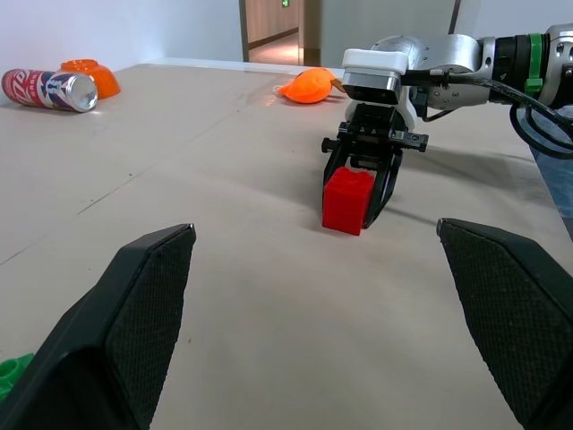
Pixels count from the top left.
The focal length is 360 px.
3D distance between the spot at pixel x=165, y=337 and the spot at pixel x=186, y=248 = 1.0 inches.
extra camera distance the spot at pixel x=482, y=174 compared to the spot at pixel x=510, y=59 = 2.1 inches.
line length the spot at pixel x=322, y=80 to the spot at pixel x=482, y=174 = 11.0 inches.
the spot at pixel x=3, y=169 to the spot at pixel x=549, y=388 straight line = 18.9 inches.
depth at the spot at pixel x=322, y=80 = 20.9 inches.
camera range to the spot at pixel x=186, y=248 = 3.7 inches.
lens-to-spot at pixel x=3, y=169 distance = 14.8 inches.
